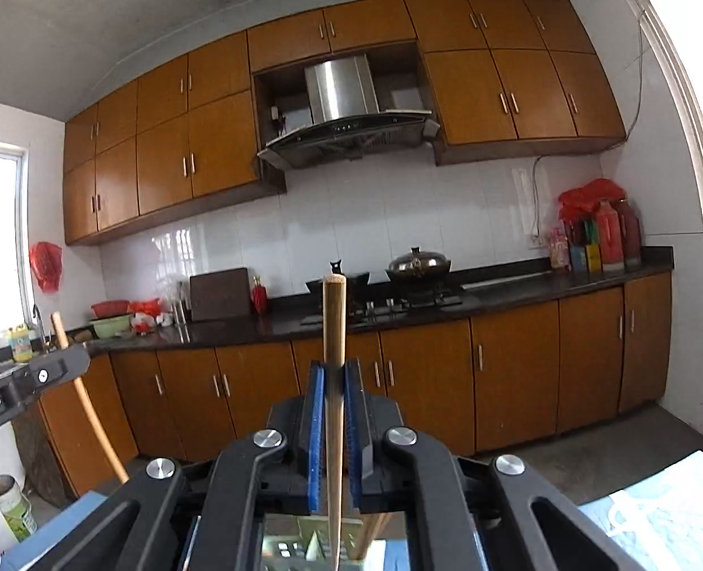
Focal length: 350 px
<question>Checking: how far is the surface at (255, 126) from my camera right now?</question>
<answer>About 154.7 centimeters.</answer>
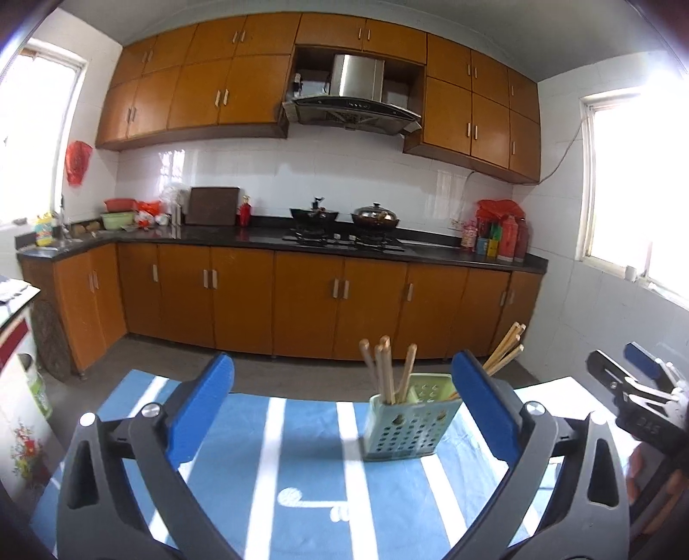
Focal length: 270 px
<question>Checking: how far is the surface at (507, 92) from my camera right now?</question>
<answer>About 134.3 centimeters.</answer>
